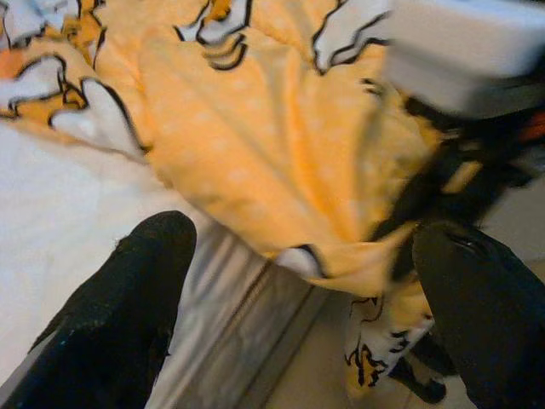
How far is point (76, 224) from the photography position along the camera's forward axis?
11.49 inches

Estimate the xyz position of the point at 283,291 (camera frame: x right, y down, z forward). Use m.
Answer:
(0.010, 0.106, 0.431)

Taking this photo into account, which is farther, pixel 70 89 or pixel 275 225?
pixel 70 89

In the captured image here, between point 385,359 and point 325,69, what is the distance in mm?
275

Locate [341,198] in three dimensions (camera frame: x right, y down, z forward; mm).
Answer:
(39, -5, 206)

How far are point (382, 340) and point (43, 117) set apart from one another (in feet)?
1.285

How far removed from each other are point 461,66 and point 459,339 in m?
0.078

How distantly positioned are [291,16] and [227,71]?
98mm

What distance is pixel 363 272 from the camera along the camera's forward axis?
17.6 cm

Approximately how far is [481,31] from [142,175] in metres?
0.274

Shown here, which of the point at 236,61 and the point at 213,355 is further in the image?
the point at 213,355

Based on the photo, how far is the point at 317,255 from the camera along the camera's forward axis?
0.188 meters

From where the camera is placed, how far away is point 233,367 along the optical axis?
0.394 metres

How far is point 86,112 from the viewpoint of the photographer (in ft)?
1.082

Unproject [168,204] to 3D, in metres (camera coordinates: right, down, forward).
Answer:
(-0.088, -0.002, 0.285)

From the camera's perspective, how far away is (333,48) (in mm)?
317

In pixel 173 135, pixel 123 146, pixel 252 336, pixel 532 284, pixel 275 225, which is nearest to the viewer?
pixel 532 284

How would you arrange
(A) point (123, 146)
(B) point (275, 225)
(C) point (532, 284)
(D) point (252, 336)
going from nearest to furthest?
(C) point (532, 284) → (B) point (275, 225) → (A) point (123, 146) → (D) point (252, 336)

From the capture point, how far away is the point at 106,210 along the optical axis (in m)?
0.294

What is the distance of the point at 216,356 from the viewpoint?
343 mm

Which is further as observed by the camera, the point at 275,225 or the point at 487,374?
the point at 275,225

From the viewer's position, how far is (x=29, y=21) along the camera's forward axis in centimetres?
42.5

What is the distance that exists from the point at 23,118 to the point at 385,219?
36.8 centimetres
